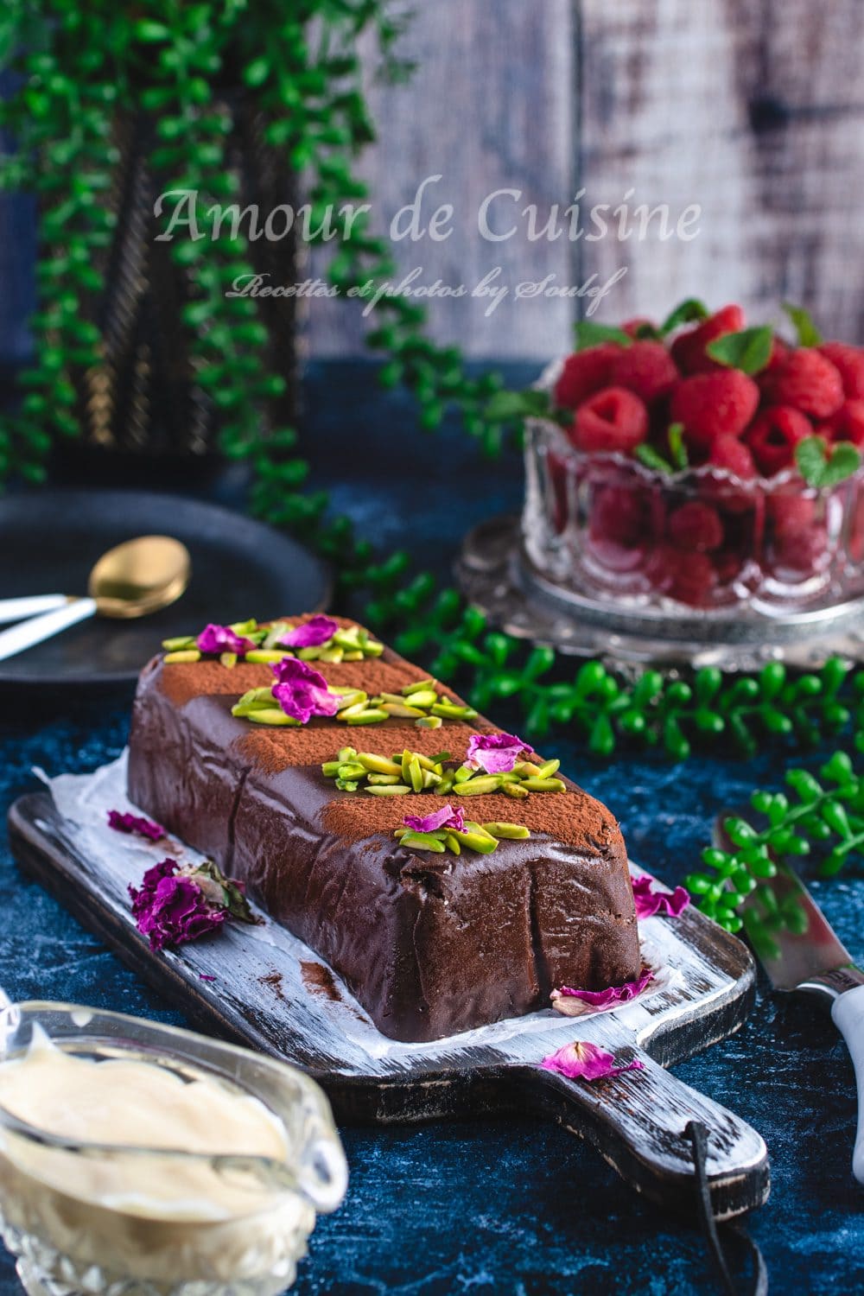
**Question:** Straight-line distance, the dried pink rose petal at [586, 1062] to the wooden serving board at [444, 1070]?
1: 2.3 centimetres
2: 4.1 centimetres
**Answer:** 2: 4.1 centimetres

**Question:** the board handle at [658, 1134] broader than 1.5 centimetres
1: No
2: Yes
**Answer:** 2: Yes

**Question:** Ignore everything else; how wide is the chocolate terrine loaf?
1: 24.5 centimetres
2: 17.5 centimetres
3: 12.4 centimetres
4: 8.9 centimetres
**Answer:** 4: 8.9 centimetres

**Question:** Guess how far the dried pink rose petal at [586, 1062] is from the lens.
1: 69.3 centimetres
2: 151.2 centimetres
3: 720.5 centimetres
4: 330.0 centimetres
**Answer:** 1: 69.3 centimetres

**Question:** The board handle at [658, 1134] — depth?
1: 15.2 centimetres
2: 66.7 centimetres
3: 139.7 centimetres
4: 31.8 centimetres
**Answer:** 2: 66.7 centimetres

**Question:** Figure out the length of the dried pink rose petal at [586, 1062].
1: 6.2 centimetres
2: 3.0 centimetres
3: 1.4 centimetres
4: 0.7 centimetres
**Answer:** 2: 3.0 centimetres

